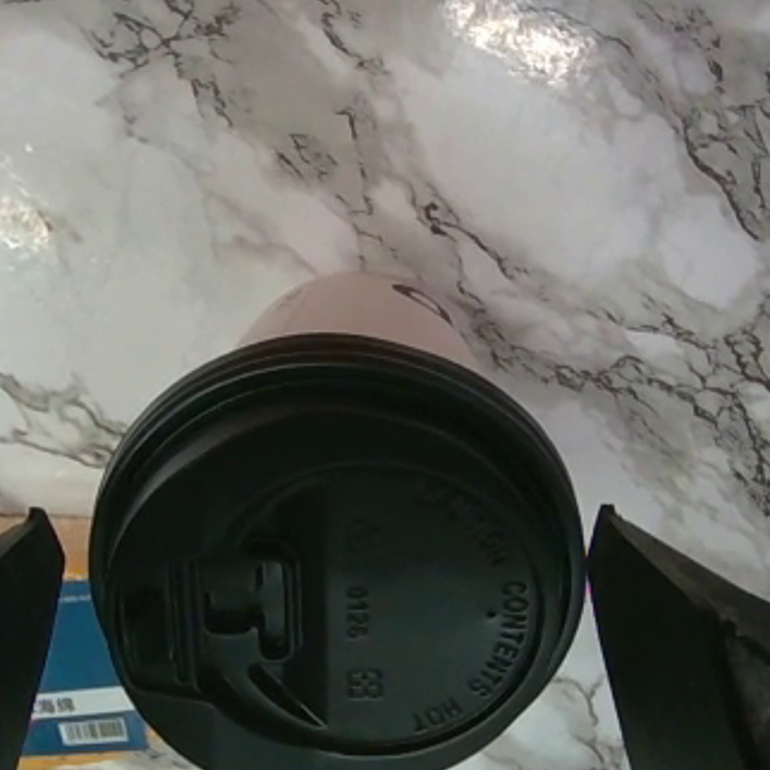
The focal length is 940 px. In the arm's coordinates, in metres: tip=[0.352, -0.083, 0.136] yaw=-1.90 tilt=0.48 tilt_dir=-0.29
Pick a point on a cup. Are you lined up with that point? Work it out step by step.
Cup: at (335, 546)
Where the gripper would land: (321, 530)
Error right in the picture ≈ 0.002 m
Error up in the picture ≈ 0.003 m
Picture right, in the arm's axes = (cos(yaw), sin(yaw)) = (cos(-1.90), sin(-1.90)) = (-0.323, -0.946)
Picture up, in the arm's axes = (-sin(yaw), cos(yaw)) = (0.946, -0.323)
Move = error right * picture right + error up * picture up = 0.002 * (-0.323, -0.946) + 0.003 * (0.946, -0.323) = (0.002, -0.003) m
Goal = tip + move = (0.352, -0.083) + (0.002, -0.003) = (0.354, -0.086) m
Length of the move = sqrt(0.002^2 + (-0.003)^2) = 0.004 m
Lined up (within 0.02 m)? 0.004 < 0.02, so yes
